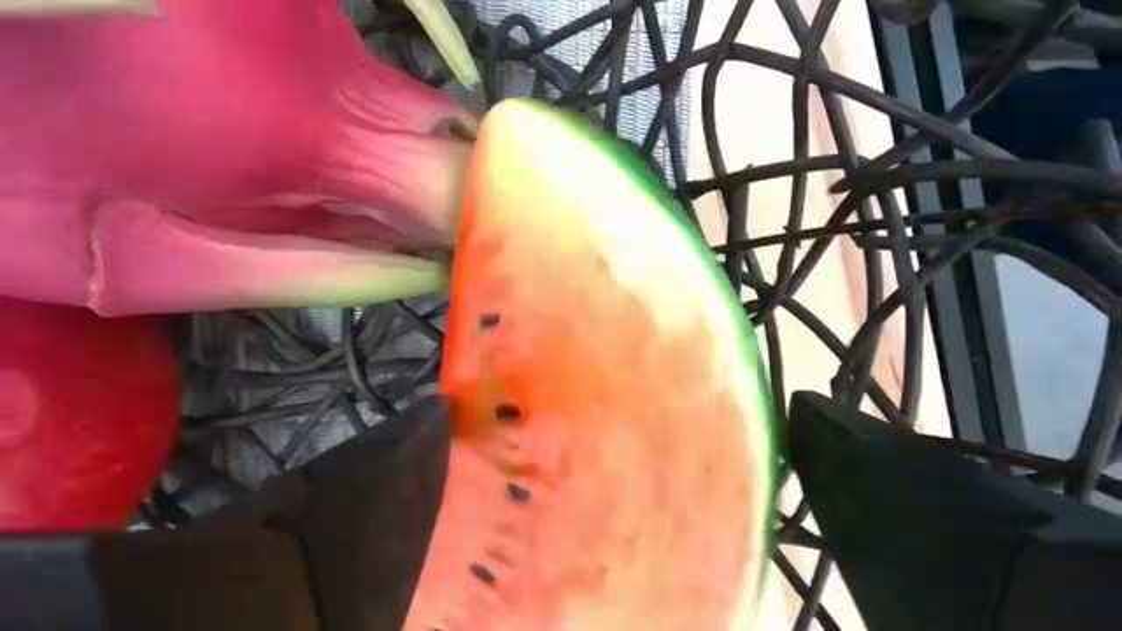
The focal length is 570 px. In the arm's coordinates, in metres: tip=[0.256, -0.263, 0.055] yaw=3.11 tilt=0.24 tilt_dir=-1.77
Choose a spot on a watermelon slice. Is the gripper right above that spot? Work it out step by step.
Watermelon slice: pixel (603, 386)
Where the gripper would land: (618, 419)
Offset right in the picture: about -0.004 m
Offset up in the picture: about 0.009 m
Picture right, in the arm's axes = (cos(yaw), sin(yaw)) = (cos(3.11), sin(3.11)) = (-1.000, 0.032)
Picture up, in the arm's axes = (-sin(yaw), cos(yaw)) = (-0.032, -1.000)
Move = offset right * picture right + offset up * picture up = -0.004 * (-1.000, 0.032) + 0.009 * (-0.032, -1.000) = (0.004, -0.009) m
New position = tip + move = (0.256, -0.263) + (0.004, -0.009) = (0.260, -0.272) m
Length of the move = sqrt(0.004^2 + (-0.009)^2) = 0.010 m
Lined up (within 0.02 m)? 0.010 < 0.02, so yes
